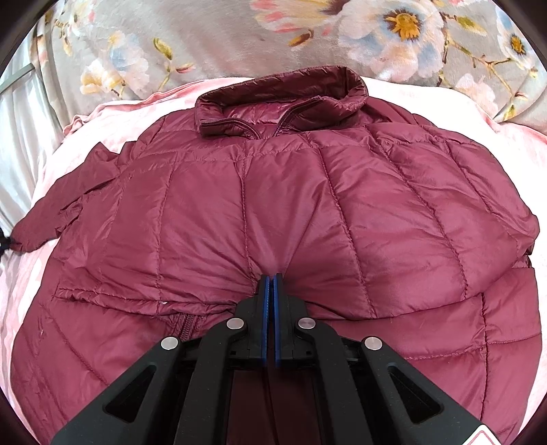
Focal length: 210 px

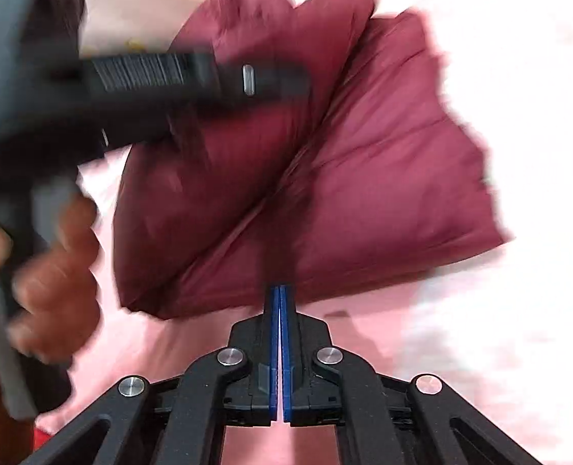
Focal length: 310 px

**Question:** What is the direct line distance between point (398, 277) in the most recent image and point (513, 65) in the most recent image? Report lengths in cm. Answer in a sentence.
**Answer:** The distance of point (398, 277) in the most recent image from point (513, 65) in the most recent image is about 20.2 centimetres.

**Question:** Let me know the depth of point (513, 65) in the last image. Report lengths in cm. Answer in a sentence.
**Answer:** The photo places point (513, 65) in the last image at a depth of 18.1 centimetres.

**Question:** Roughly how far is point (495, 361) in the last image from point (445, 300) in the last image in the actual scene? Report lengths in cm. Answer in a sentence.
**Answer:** The straight-line distance between point (495, 361) in the last image and point (445, 300) in the last image is 4.2 centimetres.

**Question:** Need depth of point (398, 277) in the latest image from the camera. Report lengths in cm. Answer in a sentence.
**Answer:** The depth at point (398, 277) in the latest image is 16.3 centimetres.

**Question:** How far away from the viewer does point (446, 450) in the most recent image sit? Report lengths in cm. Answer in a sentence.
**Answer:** The depth at point (446, 450) in the most recent image is 4.7 centimetres.

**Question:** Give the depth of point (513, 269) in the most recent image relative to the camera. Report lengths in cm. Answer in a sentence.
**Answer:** Looking through the camera, point (513, 269) in the most recent image is about 12.6 centimetres away.

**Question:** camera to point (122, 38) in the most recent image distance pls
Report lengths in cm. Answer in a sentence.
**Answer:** From the lens, point (122, 38) in the most recent image is about 67.5 centimetres away.

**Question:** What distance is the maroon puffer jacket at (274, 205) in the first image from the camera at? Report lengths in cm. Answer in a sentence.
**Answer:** The estimated depth of the maroon puffer jacket at (274, 205) in the first image from the camera is 14.0 centimetres.

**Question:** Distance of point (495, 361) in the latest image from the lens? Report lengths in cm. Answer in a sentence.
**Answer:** Point (495, 361) in the latest image is at a depth of 11.0 centimetres.

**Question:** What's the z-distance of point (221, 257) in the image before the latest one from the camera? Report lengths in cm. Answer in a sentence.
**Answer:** Point (221, 257) in the image before the latest one appears at a camera distance of 12.6 centimetres.

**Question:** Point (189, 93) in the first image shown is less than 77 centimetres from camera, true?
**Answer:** Yes.

